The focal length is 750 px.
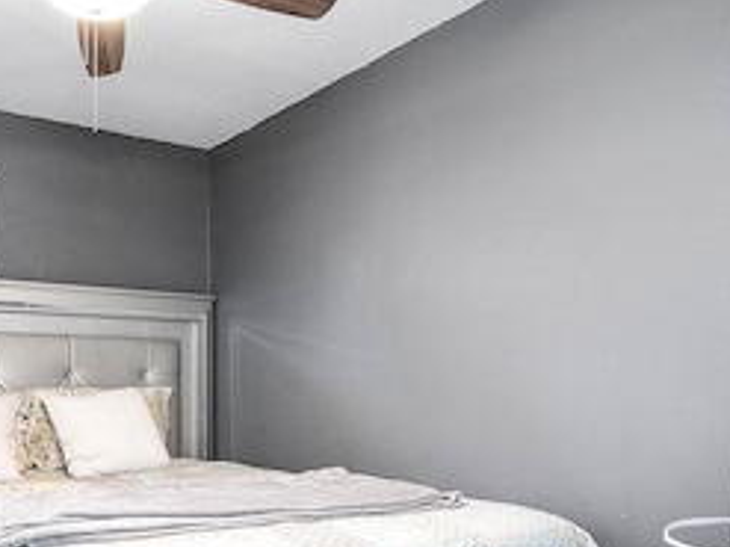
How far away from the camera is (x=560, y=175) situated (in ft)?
8.42

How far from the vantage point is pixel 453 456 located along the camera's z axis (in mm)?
2731

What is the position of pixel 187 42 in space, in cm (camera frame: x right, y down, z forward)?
(-69, -85, 290)

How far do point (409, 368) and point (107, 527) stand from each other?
5.26 feet

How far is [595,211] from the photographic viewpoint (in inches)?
97.4

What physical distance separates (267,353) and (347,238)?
706mm

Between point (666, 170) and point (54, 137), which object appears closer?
point (666, 170)

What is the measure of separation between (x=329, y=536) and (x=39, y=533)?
2.19ft

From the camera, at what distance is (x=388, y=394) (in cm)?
298

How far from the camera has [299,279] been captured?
343cm

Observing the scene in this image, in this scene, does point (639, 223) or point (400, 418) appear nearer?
point (639, 223)

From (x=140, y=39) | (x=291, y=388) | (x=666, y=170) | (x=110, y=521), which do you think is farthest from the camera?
(x=291, y=388)

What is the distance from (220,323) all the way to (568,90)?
2.01 meters

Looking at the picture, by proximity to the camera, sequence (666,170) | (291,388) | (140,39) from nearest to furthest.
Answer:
1. (666,170)
2. (140,39)
3. (291,388)

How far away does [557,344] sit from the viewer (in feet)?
8.21

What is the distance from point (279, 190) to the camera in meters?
3.61

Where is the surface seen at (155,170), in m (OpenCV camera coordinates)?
(-1.10, -0.53, 3.86)

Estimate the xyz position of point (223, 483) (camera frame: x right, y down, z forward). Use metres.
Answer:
(-0.45, 0.67, 2.29)

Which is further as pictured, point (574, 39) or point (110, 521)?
point (574, 39)

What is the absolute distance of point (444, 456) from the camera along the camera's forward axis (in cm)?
276

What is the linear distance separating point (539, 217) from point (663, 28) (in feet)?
1.86

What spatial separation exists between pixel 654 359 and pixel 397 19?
4.73 feet

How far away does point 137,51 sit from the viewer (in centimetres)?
291
